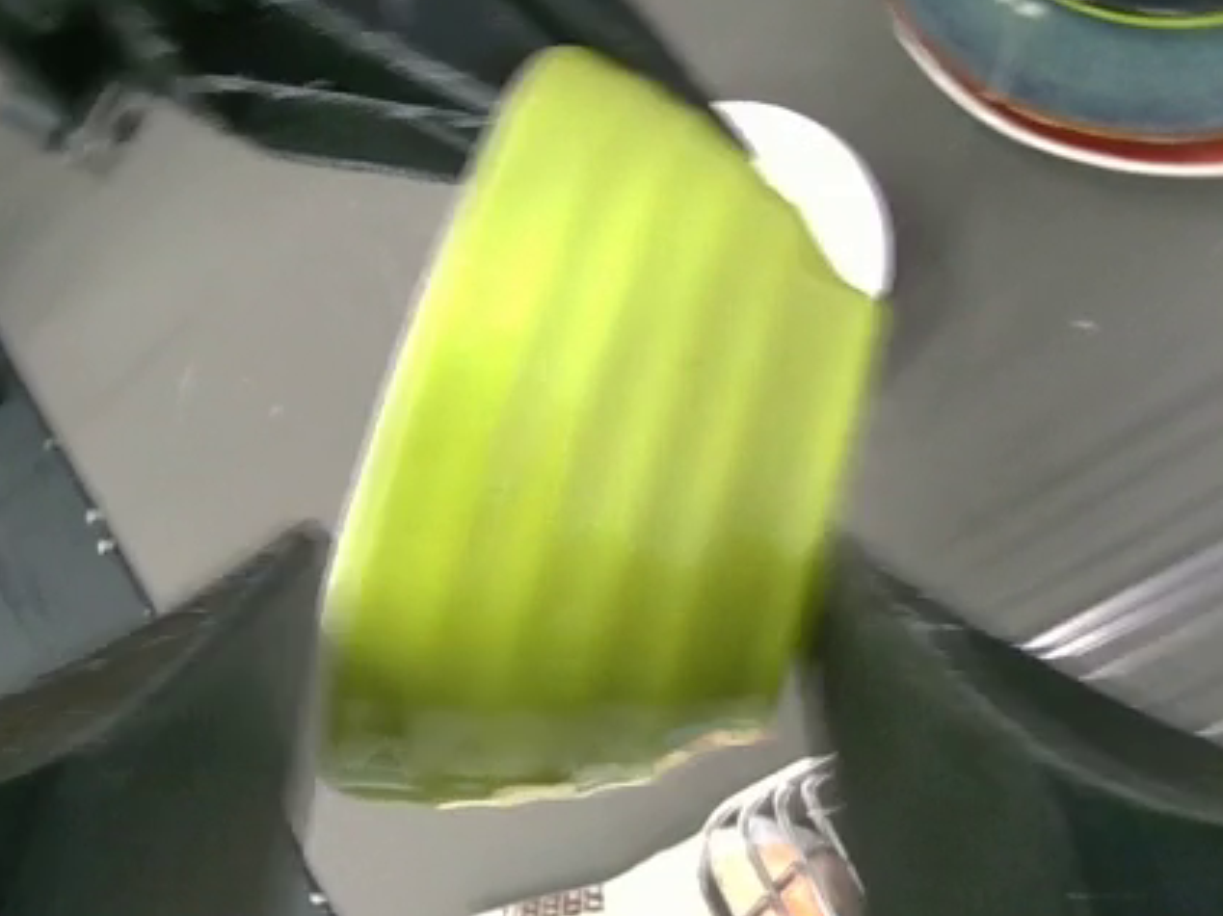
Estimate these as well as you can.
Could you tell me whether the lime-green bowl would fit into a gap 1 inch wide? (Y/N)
N
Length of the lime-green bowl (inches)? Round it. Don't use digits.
three inches
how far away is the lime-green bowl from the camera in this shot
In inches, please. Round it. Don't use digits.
five inches
